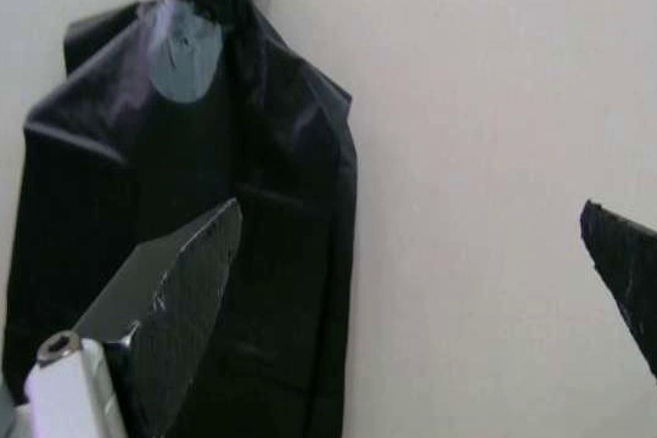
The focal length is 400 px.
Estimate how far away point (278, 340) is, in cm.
34.7
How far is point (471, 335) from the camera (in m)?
0.392
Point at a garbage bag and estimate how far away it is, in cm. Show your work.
Pixel: (185, 110)
Opposite edges: (20, 188), (354, 208)
Size in pixels = sqrt((354 - 20)^2 + (208 - 188)^2) = 335 px
Actual size: about 30.7 cm
Distance from the camera = focal length * actual size / size in pixels = 400 * 30.7 / 335 = 36.7 cm
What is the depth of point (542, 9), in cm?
34.8
